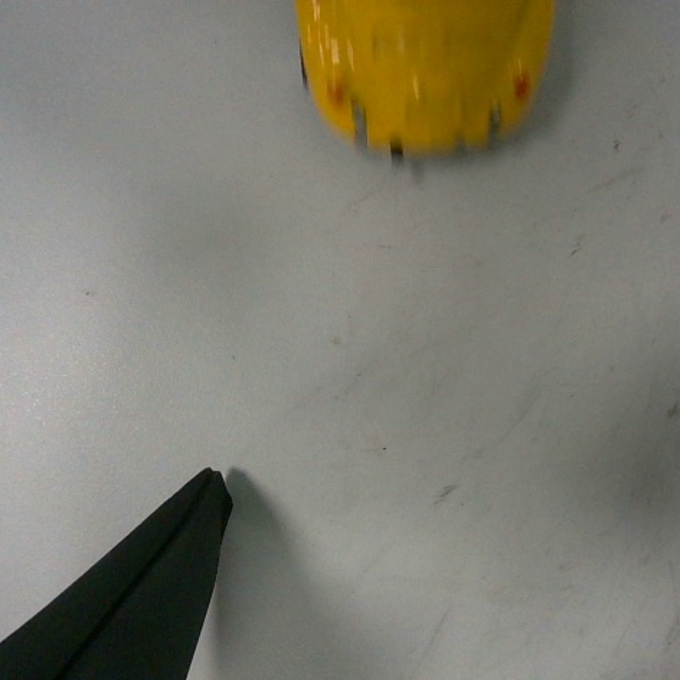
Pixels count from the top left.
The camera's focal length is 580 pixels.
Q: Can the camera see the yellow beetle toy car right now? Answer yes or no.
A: Yes
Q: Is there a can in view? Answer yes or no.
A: No
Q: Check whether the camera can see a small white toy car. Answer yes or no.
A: No
